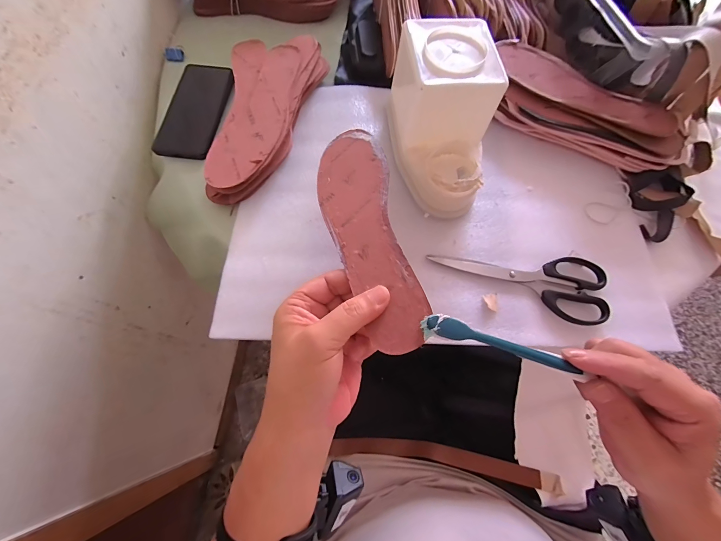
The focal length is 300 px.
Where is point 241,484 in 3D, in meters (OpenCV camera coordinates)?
(-0.087, 0.156, 0.221)

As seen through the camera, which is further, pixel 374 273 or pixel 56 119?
pixel 56 119

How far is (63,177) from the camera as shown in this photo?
0.359 meters

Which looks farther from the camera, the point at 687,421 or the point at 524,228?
the point at 524,228

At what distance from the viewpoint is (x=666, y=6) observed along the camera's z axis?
15.81 inches

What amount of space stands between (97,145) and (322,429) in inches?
18.00

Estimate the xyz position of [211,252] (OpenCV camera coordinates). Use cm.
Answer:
(-21.0, -2.6, 42.9)

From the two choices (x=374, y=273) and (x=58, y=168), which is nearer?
(x=374, y=273)

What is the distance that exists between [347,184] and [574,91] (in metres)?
0.353

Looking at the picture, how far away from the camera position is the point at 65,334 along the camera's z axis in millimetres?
378

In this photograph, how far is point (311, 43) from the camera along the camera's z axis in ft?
1.467

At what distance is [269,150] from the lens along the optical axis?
1.228 feet

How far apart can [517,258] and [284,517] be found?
0.342 metres

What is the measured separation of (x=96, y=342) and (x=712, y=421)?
0.639m

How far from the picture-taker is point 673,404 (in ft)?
0.658

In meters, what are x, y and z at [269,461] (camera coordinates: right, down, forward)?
(-0.063, 0.132, 0.211)

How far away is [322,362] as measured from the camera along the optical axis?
0.203m

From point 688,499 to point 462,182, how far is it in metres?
0.319

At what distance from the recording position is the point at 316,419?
21.3cm

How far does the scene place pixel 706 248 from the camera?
39.3 centimetres

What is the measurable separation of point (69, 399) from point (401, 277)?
0.470 meters
